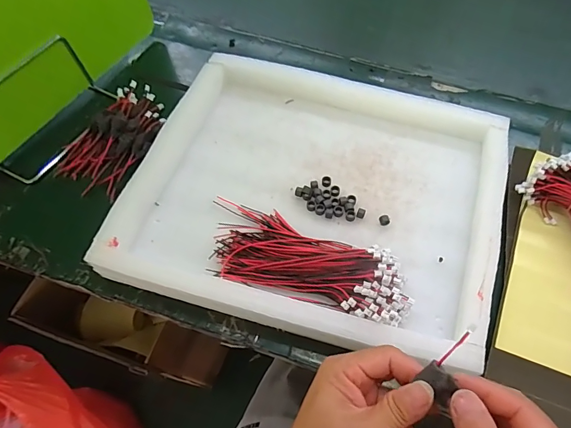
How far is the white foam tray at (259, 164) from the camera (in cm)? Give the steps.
Edges: (98, 229), (490, 319)
Physical size ≈ 41.6 cm
Apparent size = √((490 − 98)² + (319 − 229)²) = 402 px
Focal length ≈ 400 px
Depth = focal length × physical size / apparent size = 400 × 41.6 / 402 = 41.4 cm
